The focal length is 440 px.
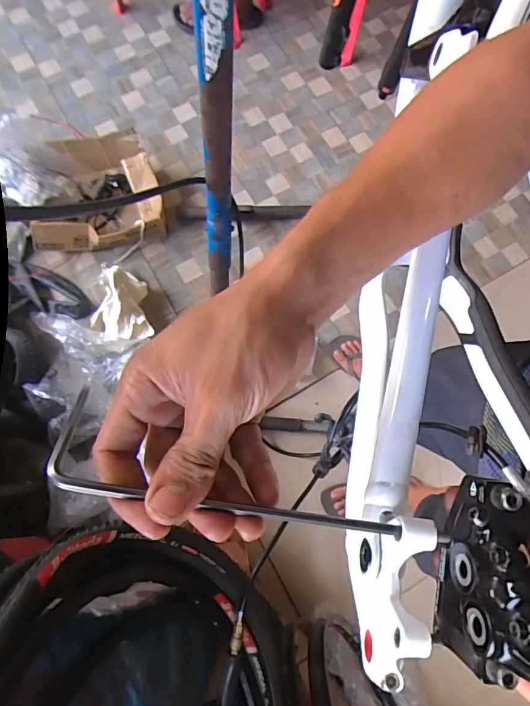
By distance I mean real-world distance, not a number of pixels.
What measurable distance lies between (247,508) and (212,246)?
670 mm

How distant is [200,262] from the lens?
140.0 centimetres

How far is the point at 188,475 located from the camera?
0.201 meters

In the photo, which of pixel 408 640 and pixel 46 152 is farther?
pixel 46 152

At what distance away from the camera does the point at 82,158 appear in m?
1.369

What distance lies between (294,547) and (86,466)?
1.981ft

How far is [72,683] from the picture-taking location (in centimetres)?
59.5

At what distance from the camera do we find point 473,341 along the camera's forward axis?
1.496ft

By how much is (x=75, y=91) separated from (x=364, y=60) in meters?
1.032

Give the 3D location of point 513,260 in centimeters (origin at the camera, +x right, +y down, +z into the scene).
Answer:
(78.1, -29.0, 139.0)

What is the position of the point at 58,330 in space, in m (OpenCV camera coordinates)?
(-0.567, -0.060, 1.217)

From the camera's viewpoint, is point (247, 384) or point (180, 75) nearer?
point (247, 384)

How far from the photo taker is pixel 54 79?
5.107ft

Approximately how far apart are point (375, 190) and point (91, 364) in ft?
3.701

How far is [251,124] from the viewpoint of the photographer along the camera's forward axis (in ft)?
4.918

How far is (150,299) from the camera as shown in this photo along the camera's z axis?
134.8cm

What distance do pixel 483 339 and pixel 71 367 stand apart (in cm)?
106.6

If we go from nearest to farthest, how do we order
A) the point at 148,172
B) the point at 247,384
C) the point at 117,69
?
the point at 247,384, the point at 148,172, the point at 117,69

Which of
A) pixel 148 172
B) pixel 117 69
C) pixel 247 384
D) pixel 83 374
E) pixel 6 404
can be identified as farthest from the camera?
pixel 117 69

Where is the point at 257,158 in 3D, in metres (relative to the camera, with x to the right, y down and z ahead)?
(-0.024, -0.643, 1.469)

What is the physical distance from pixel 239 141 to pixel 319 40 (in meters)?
0.548

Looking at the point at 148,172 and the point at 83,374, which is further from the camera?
the point at 148,172

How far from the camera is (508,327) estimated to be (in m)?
1.525
